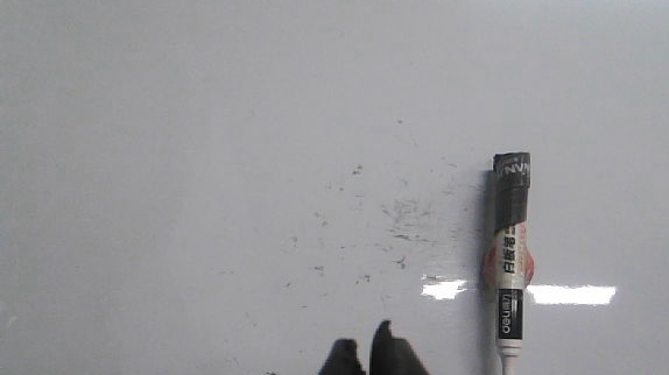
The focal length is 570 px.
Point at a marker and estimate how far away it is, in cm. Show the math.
Pixel: (511, 167)
Edge pixels: (495, 274), (525, 274)
Span in pixels = 525 − 495 = 30 px
Real span ≈ 1.6 cm
Depth = focal length × real span ÷ span in pixels = 570 × 1.6 ÷ 30 = 30.4 cm
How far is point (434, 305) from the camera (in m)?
0.347
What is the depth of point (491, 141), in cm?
36.2
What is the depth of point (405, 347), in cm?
11.0
